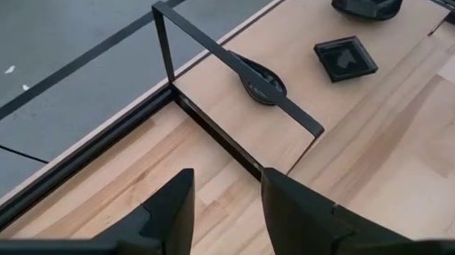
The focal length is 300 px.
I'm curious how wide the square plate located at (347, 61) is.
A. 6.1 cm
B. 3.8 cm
A.
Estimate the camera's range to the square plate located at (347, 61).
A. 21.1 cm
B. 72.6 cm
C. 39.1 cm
C.
